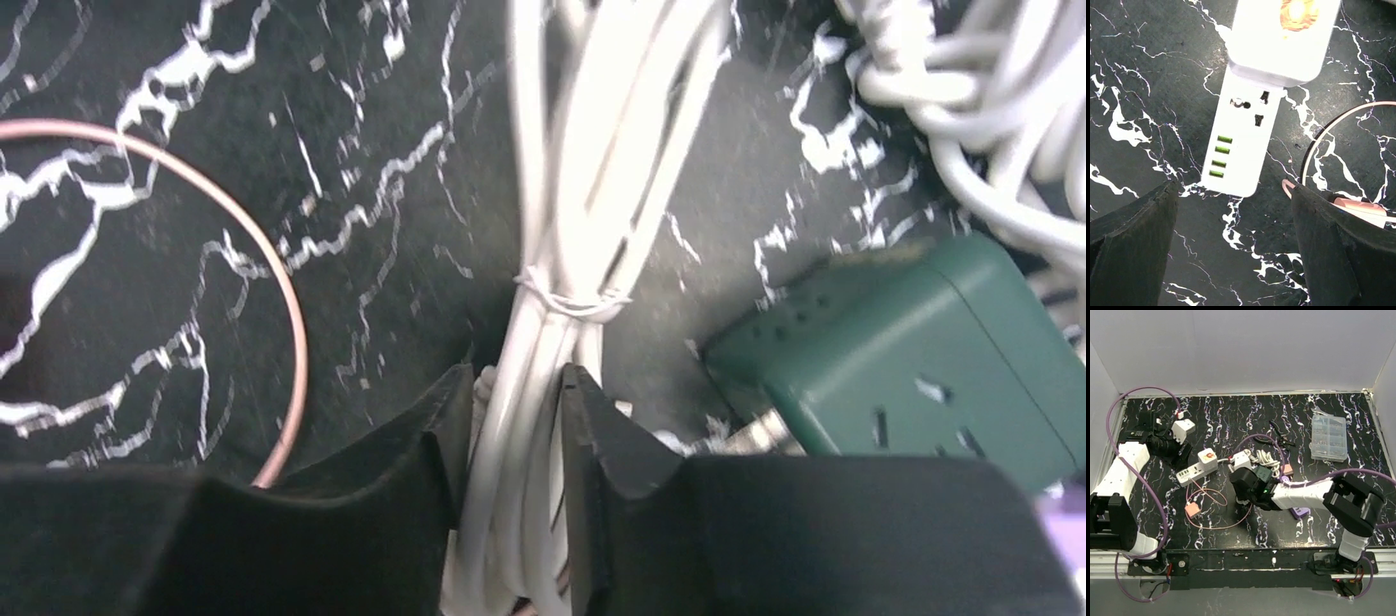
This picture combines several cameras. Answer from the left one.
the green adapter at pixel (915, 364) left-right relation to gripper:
right
